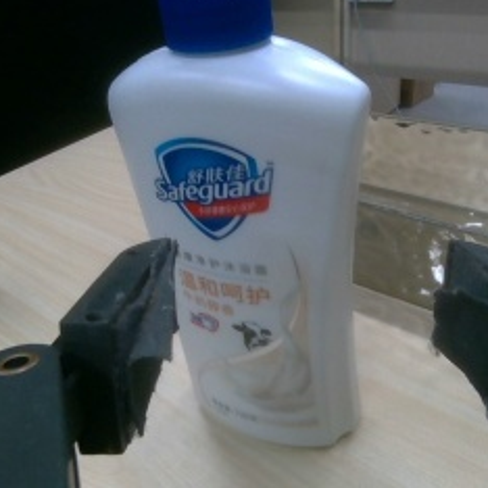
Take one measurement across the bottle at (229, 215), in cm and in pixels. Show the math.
True span ≈ 8.7 cm
Opposite edges: (142, 213), (355, 220)
Span in pixels = √((355 − 142)² + (220 − 213)²) = 213 px
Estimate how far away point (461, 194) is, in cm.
41.7
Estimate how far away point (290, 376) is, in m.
0.21
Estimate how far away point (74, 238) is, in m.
0.44
